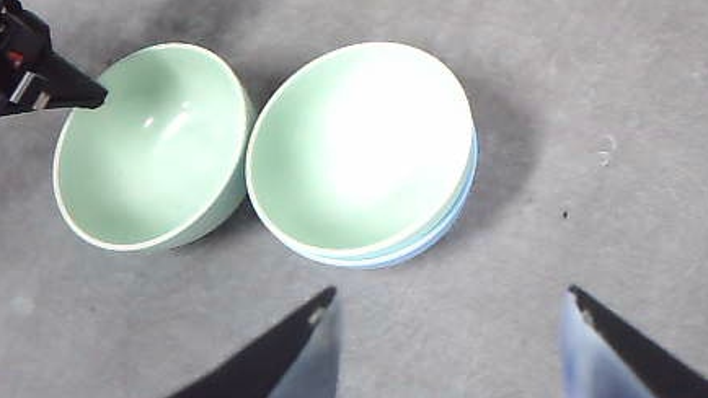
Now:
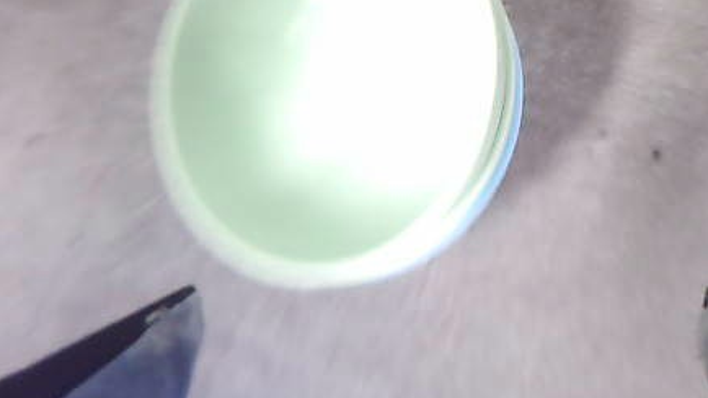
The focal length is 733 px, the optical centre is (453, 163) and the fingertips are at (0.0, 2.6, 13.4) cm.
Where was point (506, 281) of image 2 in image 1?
[462, 298]
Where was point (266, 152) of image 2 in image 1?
[305, 193]
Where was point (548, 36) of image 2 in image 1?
[494, 140]
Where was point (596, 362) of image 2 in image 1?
[523, 352]
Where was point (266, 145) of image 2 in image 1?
[306, 189]
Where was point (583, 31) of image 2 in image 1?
[517, 137]
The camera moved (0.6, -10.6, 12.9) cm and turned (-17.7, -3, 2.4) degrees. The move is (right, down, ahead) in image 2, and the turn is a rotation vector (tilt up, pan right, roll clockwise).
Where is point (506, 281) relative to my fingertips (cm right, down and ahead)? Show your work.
Match in image 1: (462, 298)
Lens distortion: small
Without the rotation = (462, 298) rotated by (17.7, 3, -2.4) degrees = (501, 68)
Parallax in y = 68 - 281 = -213 px
Pixels from centre = 68 - 163 = -95 px
Depth = (focal length * move down - pixels from centre * move ahead) / parallax = (733 * (-10.6) - (-95) * 12.9) / (-213) = (-7769.8 - (-1225.5)) / (-213) = -6544.3 / (-213) = 30.7 cm
Right of the camera = (x - centre x) * depth / focal length = (506 - 453) * 30.7 / 733 = 2.2 cm
Down from the camera = (y - centre y) * depth / focal length = (281 - 163) * 30.7 / 733 = 4.9 cm
From the fingertips = (right, down, depth) - fingertips = (2.2, 4.9, 30.7) - (0.0, 2.6, 13.4) = (2.2, 2.3, 17.3) cm
Between the fingers? no
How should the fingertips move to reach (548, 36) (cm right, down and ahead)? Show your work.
Match in image 1: (494, 140)
Lens distortion: small
Without the rotation = (494, 140) rotated by (17.7, 3, -2.4) degrees = (531, -100)
Parallax in y = -100 - 36 = -136 px
Pixels from centre = -100 - 163 = -263 px
Depth = (focal length * move down - pixels from centre * move ahead) / parallax = (733 * (-10.6) - (-263) * 12.9) / (-136) = (-7769.8 - (-3392.7)) / (-136) = -4377.1 / (-136) = 32.2 cm
Right of the camera = (x - centre x) * depth / focal length = (548 - 453) * 32.2 / 733 = 4.2 cm
Down from the camera = (y - centre y) * depth / focal length = (36 - 163) * 32.2 / 733 = -5.6 cm
From the fingertips = (right, down, depth) - fingertips = (4.2, -5.6, 32.2) - (0.0, 2.6, 13.4) = (4.2, -8.2, 18.8) cm
Between the fingers? no
